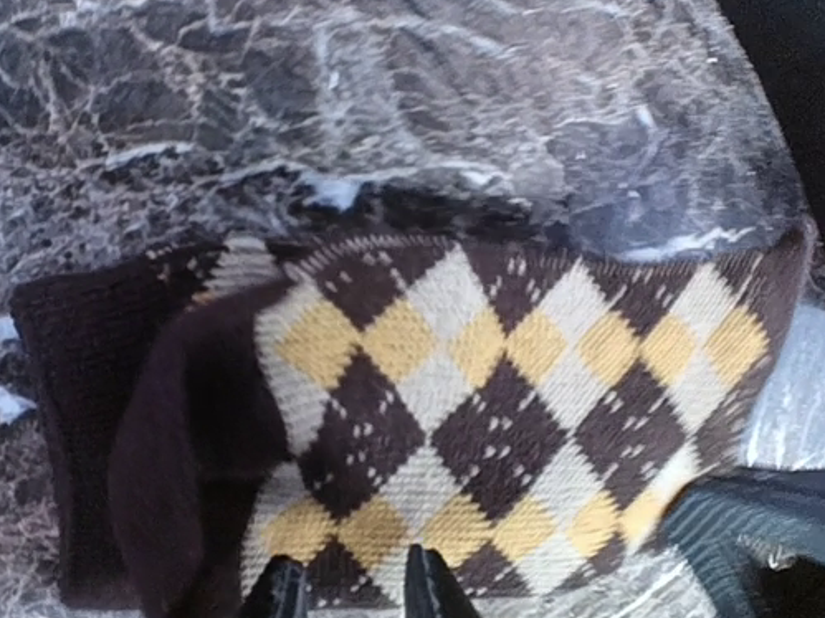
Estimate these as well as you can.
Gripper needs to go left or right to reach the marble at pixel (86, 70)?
Left
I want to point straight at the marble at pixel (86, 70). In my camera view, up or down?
Up
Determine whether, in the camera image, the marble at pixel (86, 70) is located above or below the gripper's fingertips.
Above
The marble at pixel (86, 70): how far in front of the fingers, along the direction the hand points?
24 millimetres
